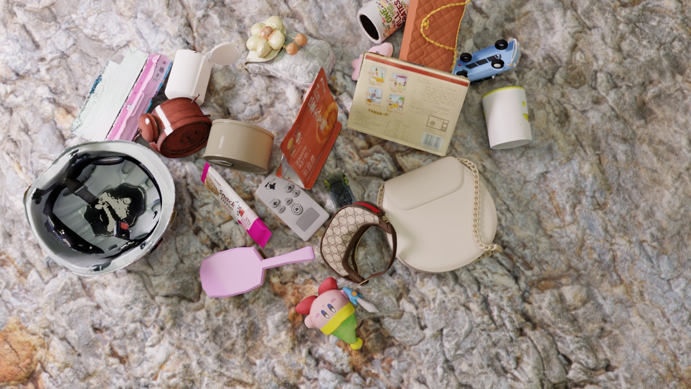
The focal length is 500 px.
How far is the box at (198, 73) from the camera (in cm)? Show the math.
Edges: (167, 97), (237, 45)
Real size ≈ 18.0 cm
Size in pixels = √((237 − 167)² + (97 − 45)²) = 87 px
Depth = focal length × real size / size in pixels = 500 × 18.0 / 87 = 103.4 cm
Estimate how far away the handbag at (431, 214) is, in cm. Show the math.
Edges: (396, 250), (497, 213)
Real size ≈ 20.6 cm
Size in pixels = √((497 − 396)² + (250 − 213)²) = 108 px
Depth = focal length × real size / size in pixels = 500 × 20.6 / 108 = 95.4 cm
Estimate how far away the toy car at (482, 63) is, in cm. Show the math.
Edges: (453, 73), (520, 49)
Real size ≈ 14.0 cm
Size in pixels = √((520 − 453)² + (73 − 49)²) = 71 px
Depth = focal length × real size / size in pixels = 500 × 14.0 / 71 = 98.6 cm
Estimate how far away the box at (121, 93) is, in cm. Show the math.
Edges: (143, 51), (95, 141)
Real size ≈ 21.4 cm
Size in pixels = √((143 − 95)² + (141 − 51)²) = 102 px
Depth = focal length × real size / size in pixels = 500 × 21.4 / 102 = 104.9 cm
